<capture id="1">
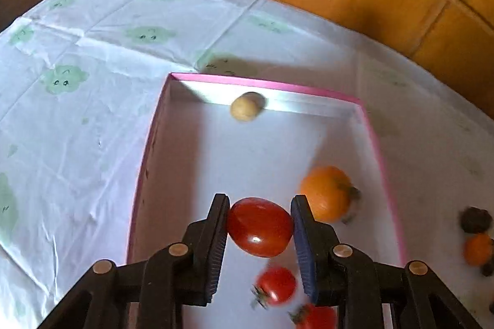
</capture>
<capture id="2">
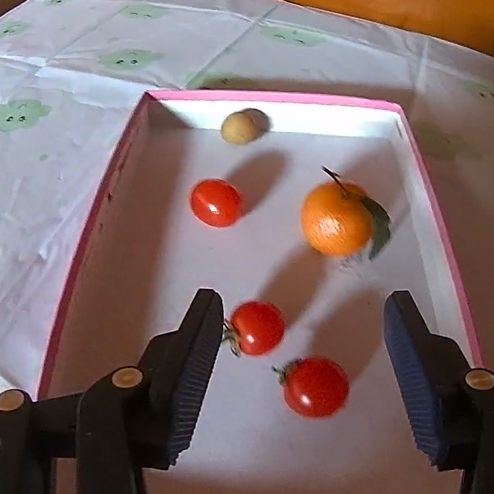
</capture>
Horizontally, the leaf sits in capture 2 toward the right.
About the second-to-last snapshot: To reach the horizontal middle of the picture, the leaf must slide left.
